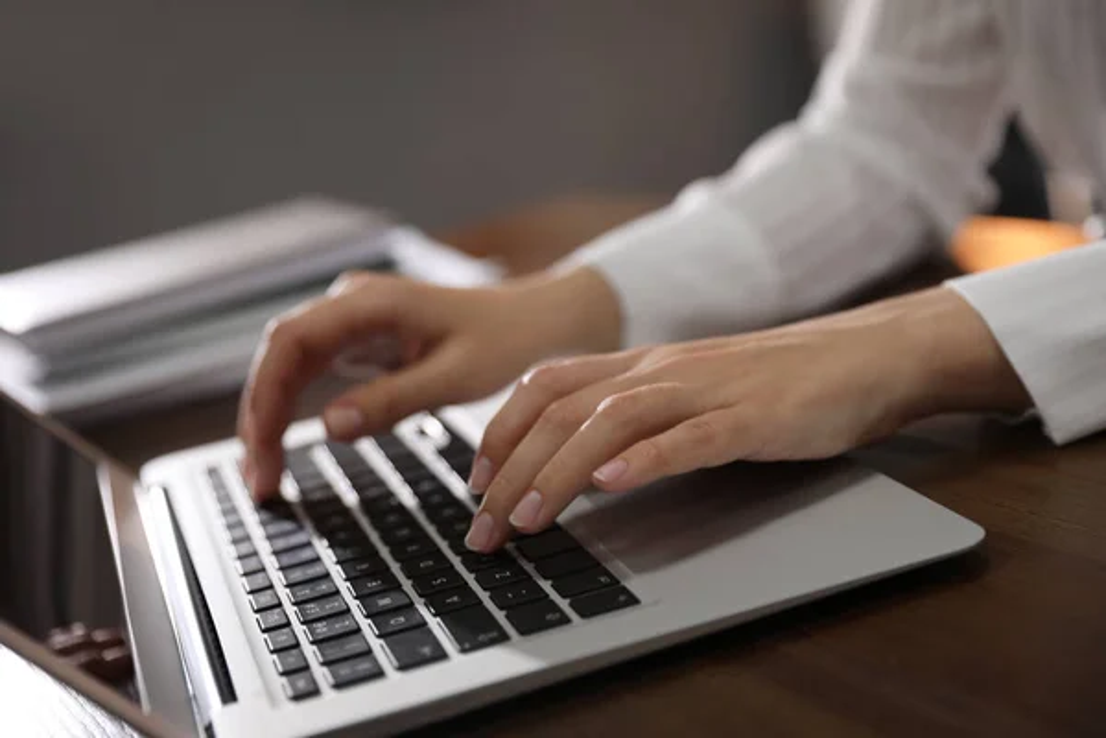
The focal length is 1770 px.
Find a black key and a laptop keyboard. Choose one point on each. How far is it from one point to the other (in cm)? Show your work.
Black key: at (474, 628), depth ≈ 49.8 cm
Laptop keyboard: at (395, 572), depth ≈ 54.0 cm
Difference in the image plane ≈ 2.8 cm
Depth difference = 54.0 − 49.8 = 4.2 cm
Total distance = √(difference in the image plane² + depth difference²) = √(2.8² + 4.2²) = 5.0 cm
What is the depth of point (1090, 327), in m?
0.596
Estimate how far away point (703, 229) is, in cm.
79.5
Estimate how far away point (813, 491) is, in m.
0.557
